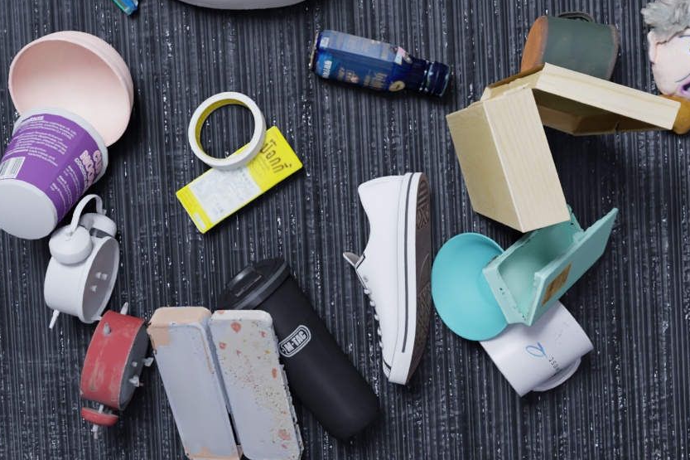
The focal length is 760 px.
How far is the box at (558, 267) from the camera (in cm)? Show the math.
Opposite edges: (505, 320), (616, 208)
Real size across the view ≈ 16.8 cm
Size in pixels = √((616 - 505)² + (320 - 208)²) = 158 px
Distance from the camera = focal length · real size / size in pixels = 760 · 16.8 / 158 = 80.8 cm
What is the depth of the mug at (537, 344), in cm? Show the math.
Opposite edges: (502, 373), (582, 328)
Real size across the view ≈ 10.7 cm
Size in pixels = √((582 - 502)² + (373 - 328)²) = 92 px
Distance from the camera = focal length · real size / size in pixels = 760 · 10.7 / 92 = 88.4 cm
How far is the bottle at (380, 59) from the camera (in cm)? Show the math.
Opposite edges: (313, 50), (449, 80)
Real size across the view ≈ 16.4 cm
Size in pixels = √((449 - 313)² + (80 - 50)²) = 139 px
Distance from the camera = focal length · real size / size in pixels = 760 · 16.4 / 139 = 89.7 cm
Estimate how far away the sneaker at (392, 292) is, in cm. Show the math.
Opposite edges: (391, 176), (389, 381)
Real size across the view ≈ 24.1 cm
Size in pixels = √((391 - 389)² + (381 - 176)²) = 205 px
Distance from the camera = focal length · real size / size in pixels = 760 · 24.1 / 205 = 89.3 cm
